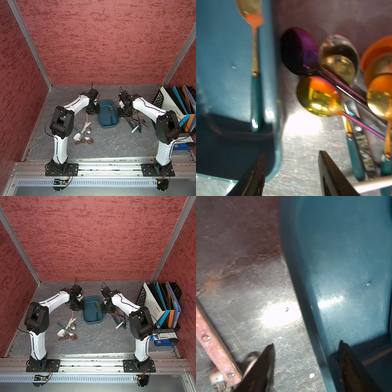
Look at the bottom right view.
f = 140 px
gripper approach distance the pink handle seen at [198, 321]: 0.020 meters
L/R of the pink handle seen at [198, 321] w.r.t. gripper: Left
